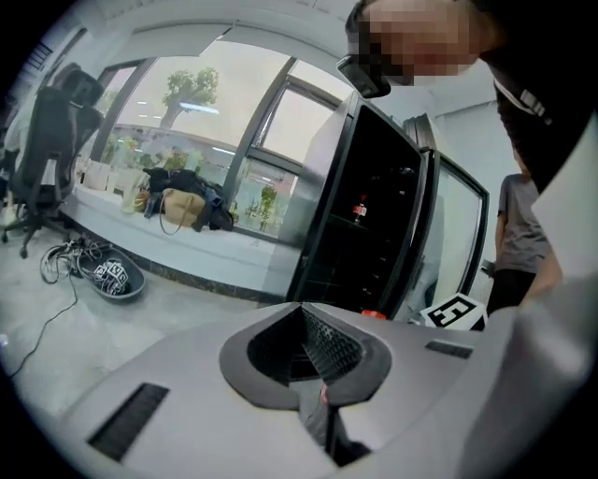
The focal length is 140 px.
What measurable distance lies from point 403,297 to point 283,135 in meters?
1.38

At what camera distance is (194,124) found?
0.84 m

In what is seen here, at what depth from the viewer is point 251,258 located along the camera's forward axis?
871mm

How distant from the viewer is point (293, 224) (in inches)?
17.68

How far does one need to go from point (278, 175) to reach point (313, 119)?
27.24 inches

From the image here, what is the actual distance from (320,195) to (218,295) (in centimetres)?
93.5

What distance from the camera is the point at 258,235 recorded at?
113.4cm

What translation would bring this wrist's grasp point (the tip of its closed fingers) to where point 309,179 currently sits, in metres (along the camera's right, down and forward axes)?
(0.026, -0.240, 0.323)

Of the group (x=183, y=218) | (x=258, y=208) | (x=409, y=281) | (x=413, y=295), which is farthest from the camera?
(x=413, y=295)

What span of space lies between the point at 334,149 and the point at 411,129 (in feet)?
3.77

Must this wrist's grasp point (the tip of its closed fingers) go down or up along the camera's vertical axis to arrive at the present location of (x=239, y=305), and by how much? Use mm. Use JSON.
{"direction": "down", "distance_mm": 397}

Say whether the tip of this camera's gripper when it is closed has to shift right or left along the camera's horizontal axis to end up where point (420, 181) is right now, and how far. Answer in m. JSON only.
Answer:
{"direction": "right", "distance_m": 0.433}

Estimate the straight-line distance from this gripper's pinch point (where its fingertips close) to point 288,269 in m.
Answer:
0.28

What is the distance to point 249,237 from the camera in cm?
110.0

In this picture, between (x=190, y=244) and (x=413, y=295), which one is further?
(x=413, y=295)

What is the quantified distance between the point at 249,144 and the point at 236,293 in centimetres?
110.2

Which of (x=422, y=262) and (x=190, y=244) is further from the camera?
(x=422, y=262)

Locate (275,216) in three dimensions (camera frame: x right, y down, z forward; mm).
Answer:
(-200, -172, 1156)

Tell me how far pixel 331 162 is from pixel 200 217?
79.6 centimetres

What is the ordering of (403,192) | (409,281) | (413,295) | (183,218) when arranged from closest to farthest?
(409,281) → (403,192) → (183,218) → (413,295)

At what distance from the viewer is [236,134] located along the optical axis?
3.089 feet

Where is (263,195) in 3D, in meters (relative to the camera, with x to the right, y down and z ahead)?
(-0.294, -0.336, 1.104)

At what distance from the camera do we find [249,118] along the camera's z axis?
929mm

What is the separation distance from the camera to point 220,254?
2.668 feet

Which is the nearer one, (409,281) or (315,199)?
(315,199)

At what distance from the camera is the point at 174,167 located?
0.88 metres

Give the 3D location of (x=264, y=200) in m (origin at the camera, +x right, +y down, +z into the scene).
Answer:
(-0.280, -0.298, 1.114)
